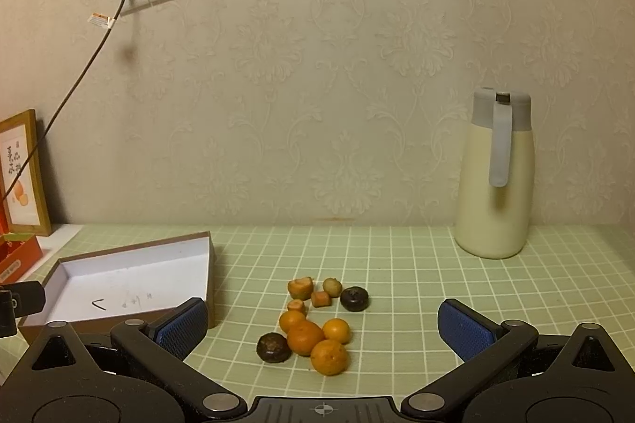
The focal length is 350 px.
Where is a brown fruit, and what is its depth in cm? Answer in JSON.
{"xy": [291, 317], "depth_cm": 42.6}
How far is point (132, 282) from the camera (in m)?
0.546
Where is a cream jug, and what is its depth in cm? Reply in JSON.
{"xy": [497, 175], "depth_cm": 44.2}
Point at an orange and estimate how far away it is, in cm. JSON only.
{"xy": [328, 355], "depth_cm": 35.8}
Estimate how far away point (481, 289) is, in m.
0.479
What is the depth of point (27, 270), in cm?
58.7
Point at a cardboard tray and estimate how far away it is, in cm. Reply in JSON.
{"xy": [99, 289], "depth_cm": 52.8}
